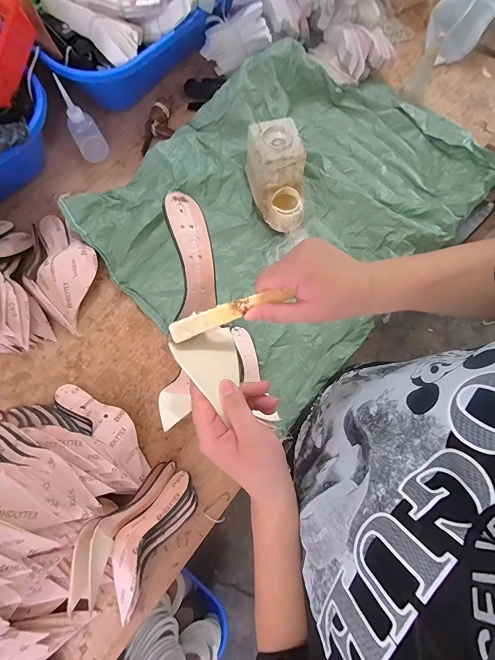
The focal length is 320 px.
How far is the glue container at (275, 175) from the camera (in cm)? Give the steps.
Opposite edges: (286, 117), (281, 233)
Real size across the view ~ 26.0 cm
Size in the image = sqrt((286 - 281)**2 + (233 - 117)**2) = 116 px
Depth = focal length * real size / size in the image = 320 * 26.0 / 116 = 71.7 cm
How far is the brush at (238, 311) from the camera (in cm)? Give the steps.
Opposite edges: (170, 335), (291, 290)
Real size across the view ~ 13.2 cm
Size in the image = sqrt((291 - 170)**2 + (335 - 290)**2) = 129 px
Depth = focal length * real size / size in the image = 320 * 13.2 / 129 = 32.7 cm
